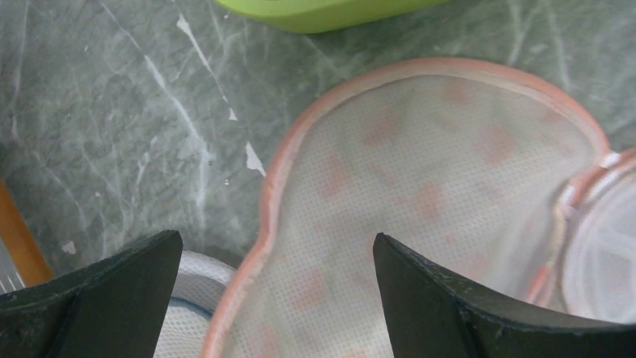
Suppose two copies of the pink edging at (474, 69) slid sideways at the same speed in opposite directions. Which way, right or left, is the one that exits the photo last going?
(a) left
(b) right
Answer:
(a) left
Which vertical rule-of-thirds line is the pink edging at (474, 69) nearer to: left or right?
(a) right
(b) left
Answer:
(a) right
